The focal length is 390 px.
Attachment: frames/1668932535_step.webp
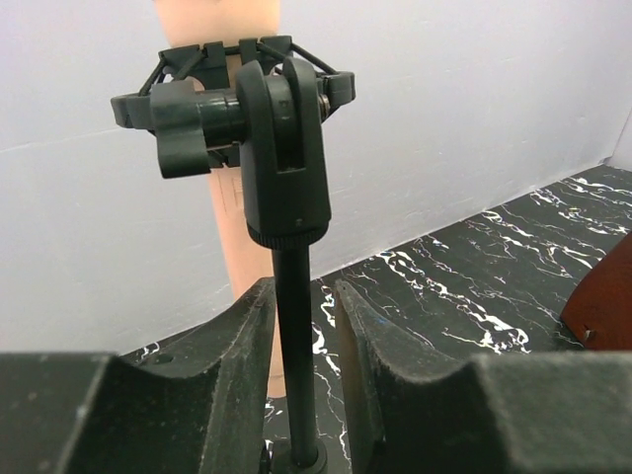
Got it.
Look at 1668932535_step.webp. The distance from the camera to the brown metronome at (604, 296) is 15 inches.
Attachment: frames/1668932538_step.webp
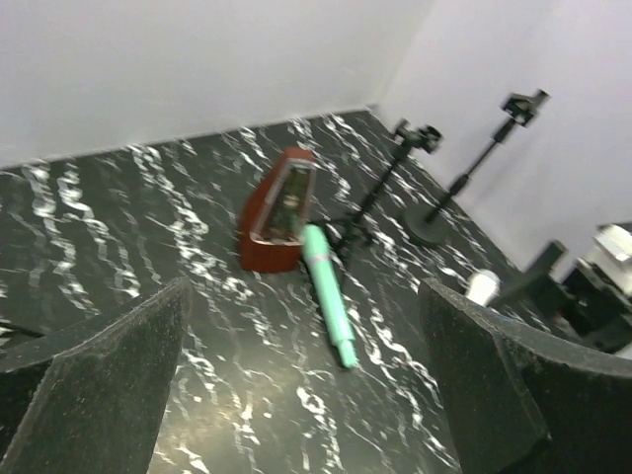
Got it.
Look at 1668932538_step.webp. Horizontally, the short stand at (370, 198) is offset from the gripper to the right.
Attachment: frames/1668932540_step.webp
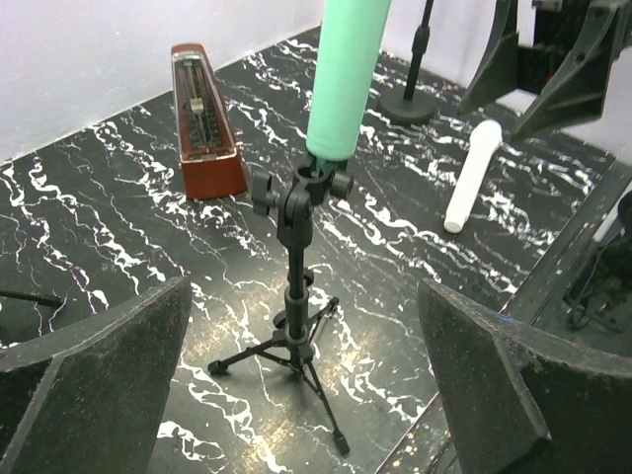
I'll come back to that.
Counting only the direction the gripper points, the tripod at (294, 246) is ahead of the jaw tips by 3 inches.
